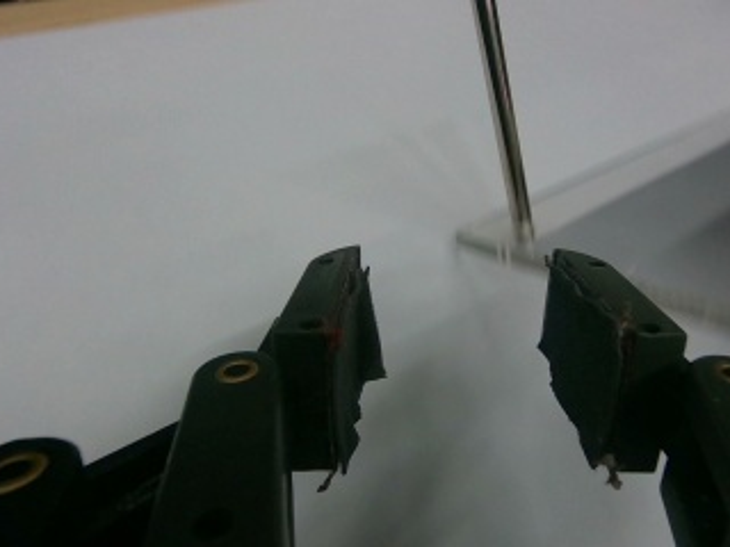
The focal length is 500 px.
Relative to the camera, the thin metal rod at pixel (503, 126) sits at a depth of 5 inches.
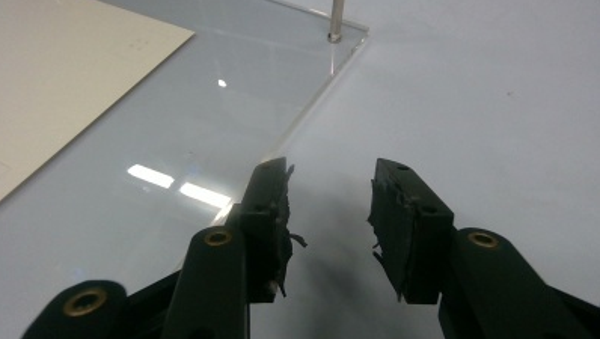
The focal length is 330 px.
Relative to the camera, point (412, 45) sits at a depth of 8 inches.
